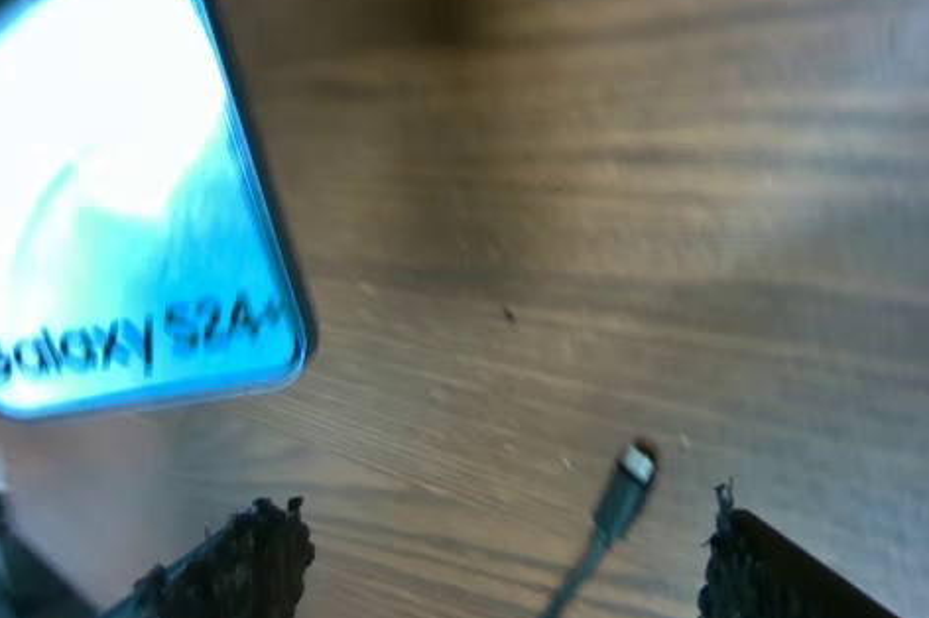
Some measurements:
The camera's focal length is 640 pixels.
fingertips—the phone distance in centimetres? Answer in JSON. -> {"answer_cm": 9.7}
